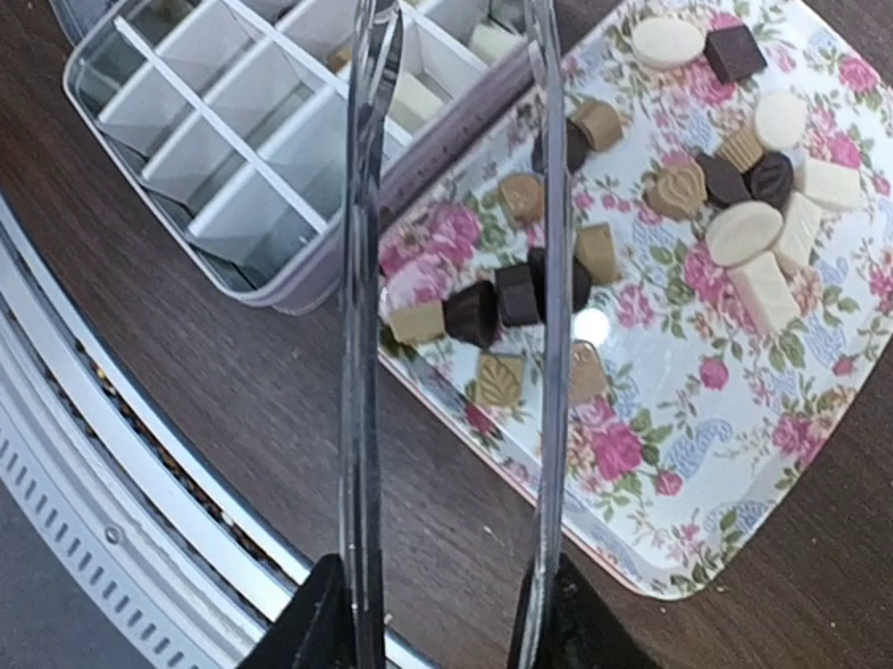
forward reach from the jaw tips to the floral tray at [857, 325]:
130 mm
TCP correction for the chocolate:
135 mm to the right / 26 mm up
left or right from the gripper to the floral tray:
right
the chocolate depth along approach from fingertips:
142 mm
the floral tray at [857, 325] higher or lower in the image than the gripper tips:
higher
